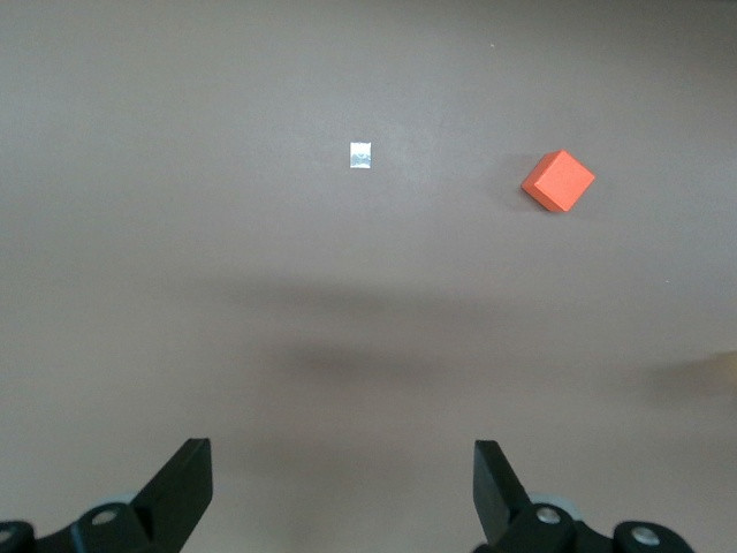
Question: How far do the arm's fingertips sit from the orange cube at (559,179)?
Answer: 42.6 centimeters

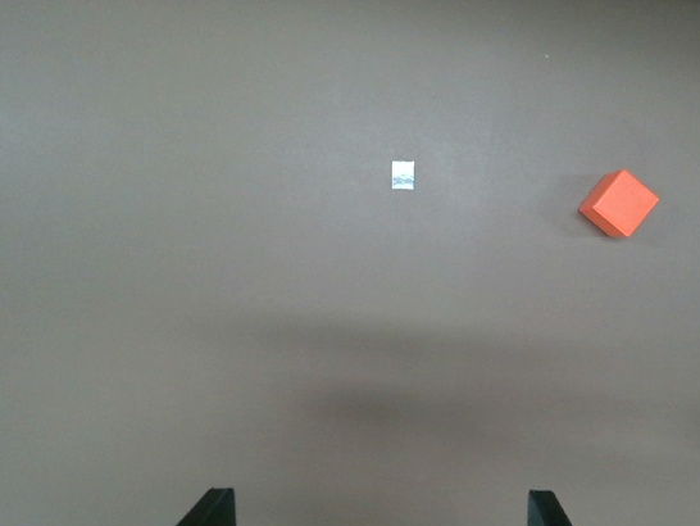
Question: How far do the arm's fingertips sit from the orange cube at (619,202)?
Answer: 43.4 centimeters

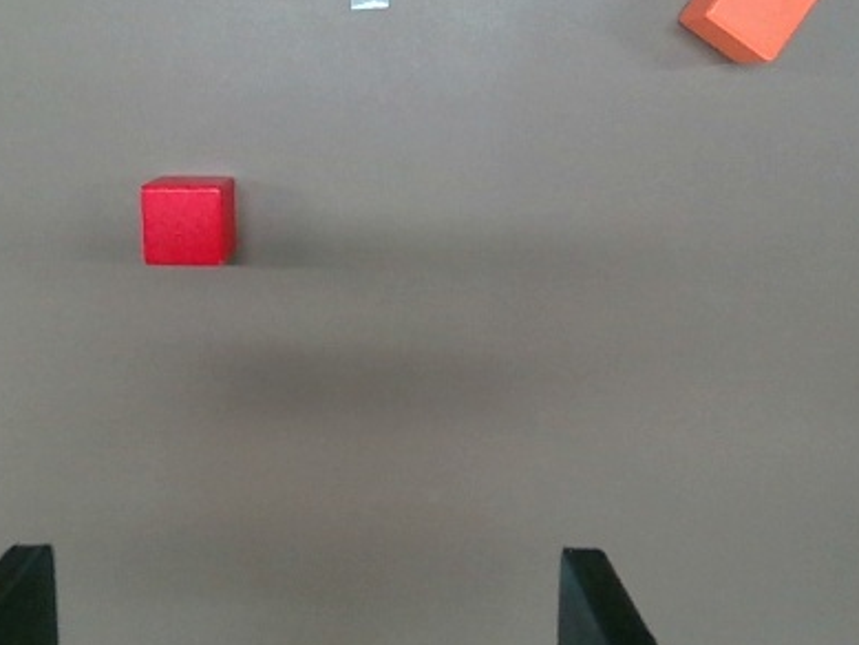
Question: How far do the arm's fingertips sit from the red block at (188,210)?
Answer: 37.0 centimeters

